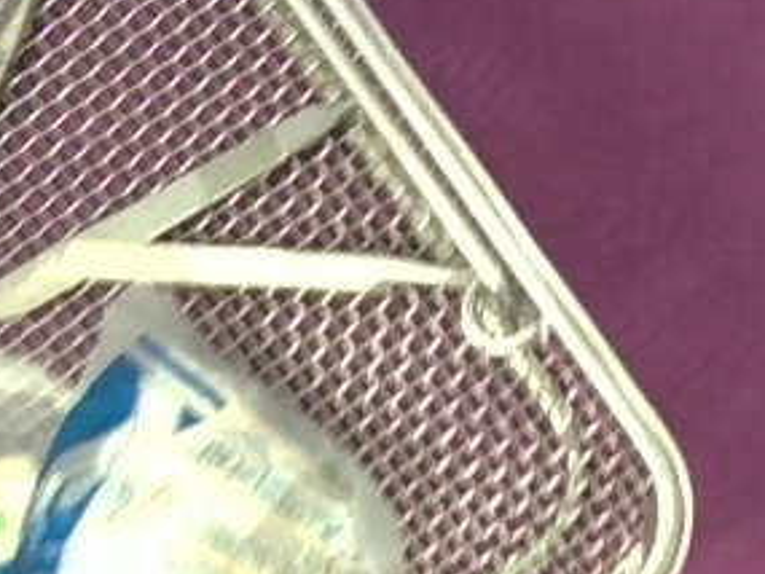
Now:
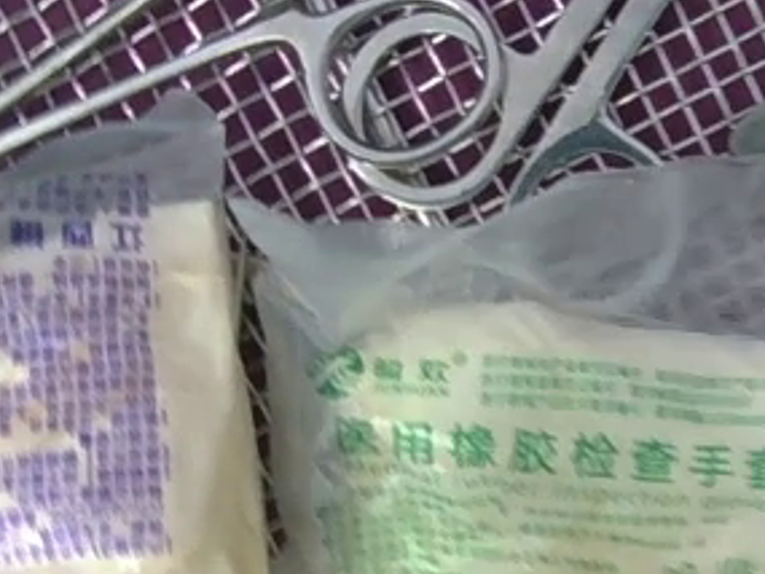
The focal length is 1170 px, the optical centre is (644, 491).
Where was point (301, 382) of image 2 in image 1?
out of view
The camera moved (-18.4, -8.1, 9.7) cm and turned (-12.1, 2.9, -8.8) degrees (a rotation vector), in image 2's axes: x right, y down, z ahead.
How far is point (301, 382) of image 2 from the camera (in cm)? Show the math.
Match in image 1: out of view, so can't triangulate
Estimated depth ≈ 15.7 cm
